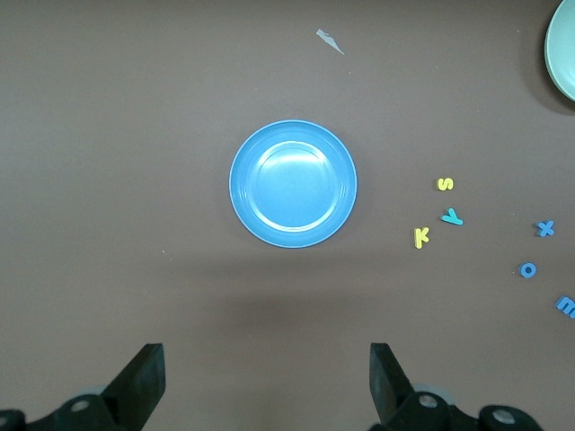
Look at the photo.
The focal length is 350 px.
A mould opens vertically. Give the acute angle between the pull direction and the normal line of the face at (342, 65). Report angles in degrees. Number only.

0

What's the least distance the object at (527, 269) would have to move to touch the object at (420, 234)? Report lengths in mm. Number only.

161

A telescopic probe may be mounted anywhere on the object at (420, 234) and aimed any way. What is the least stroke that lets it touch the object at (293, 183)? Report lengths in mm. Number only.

115

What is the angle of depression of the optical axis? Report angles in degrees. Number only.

85

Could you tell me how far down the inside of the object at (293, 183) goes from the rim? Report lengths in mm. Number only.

16

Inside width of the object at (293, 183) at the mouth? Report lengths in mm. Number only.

183

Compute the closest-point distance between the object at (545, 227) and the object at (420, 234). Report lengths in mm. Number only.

180

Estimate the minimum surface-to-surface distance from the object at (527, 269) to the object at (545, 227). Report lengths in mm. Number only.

46

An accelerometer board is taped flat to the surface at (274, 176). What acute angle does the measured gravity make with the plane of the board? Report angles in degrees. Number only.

87

